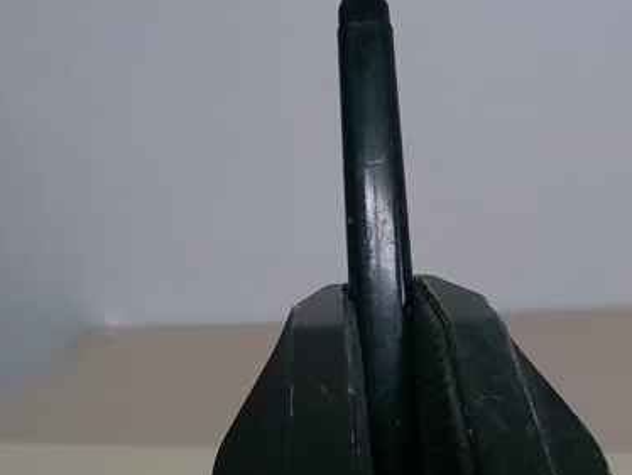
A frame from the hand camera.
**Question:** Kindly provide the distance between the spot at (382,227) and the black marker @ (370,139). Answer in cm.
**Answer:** 1.4 centimeters

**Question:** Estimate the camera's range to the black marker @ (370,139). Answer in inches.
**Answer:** 3.9 inches

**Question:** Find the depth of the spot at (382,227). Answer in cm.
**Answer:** 9.3 centimeters

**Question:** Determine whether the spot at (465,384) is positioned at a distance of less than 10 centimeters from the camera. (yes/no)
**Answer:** yes

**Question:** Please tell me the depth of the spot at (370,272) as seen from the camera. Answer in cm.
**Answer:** 9.0 centimeters

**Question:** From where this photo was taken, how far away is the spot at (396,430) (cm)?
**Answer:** 8.0 centimeters

